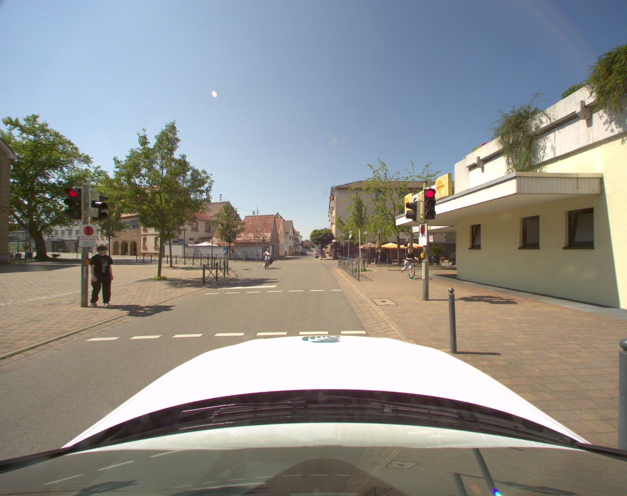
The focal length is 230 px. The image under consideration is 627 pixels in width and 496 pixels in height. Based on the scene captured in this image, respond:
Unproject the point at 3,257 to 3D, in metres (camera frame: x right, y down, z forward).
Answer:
(-28.30, 0.98, 21.13)

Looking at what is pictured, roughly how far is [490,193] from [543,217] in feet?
7.30

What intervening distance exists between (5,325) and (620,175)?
13.4 metres

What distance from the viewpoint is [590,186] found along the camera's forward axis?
5.61 metres

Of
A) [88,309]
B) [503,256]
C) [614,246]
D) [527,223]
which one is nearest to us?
[614,246]

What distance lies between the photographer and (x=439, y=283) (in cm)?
912

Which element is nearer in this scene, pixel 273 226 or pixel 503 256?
pixel 503 256

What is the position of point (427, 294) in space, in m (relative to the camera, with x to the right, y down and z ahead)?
(3.29, 1.42, 7.05)

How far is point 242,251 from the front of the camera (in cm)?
3448

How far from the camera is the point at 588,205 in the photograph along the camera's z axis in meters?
5.81

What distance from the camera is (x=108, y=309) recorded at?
6218 mm

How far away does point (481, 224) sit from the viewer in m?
9.29

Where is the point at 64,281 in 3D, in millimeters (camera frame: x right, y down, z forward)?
(-11889, 1627, 11000)

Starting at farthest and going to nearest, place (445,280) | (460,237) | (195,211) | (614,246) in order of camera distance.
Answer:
1. (195,211)
2. (460,237)
3. (445,280)
4. (614,246)

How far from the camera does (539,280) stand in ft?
23.1

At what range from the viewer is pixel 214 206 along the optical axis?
49.3m

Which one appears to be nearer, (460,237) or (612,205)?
(612,205)

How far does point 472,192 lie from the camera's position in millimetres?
6926

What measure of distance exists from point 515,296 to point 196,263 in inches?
1129

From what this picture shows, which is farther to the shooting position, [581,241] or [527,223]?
[527,223]

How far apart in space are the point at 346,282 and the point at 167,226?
32.0 ft

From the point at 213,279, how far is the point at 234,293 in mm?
5498

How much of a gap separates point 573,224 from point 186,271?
20.2m
